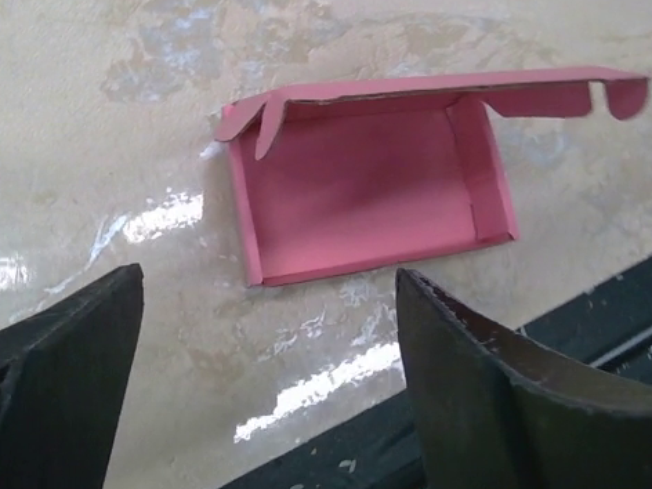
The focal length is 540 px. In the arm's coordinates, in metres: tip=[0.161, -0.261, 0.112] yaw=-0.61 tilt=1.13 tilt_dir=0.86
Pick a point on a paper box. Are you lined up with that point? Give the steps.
Paper box: pixel (361, 174)
Going straight down, the gripper lands at: (231, 307)
Error right in the image ≈ 0.064 m
Error up in the image ≈ 0.067 m
Image right, in the arm's axes = (cos(yaw), sin(yaw)) = (cos(-0.61), sin(-0.61)) = (0.820, -0.573)
Image up, in the arm's axes = (-sin(yaw), cos(yaw)) = (0.573, 0.820)
Move = error right * image right + error up * image up = 0.064 * (0.820, -0.573) + 0.067 * (0.573, 0.820) = (0.091, 0.018) m
Target = tip + move = (0.161, -0.261) + (0.091, 0.018) = (0.252, -0.243) m
Distance to move = sqrt(0.091^2 + 0.018^2) = 0.093 m
Lined up (within 0.02 m)? 0.093 >= 0.02, so no
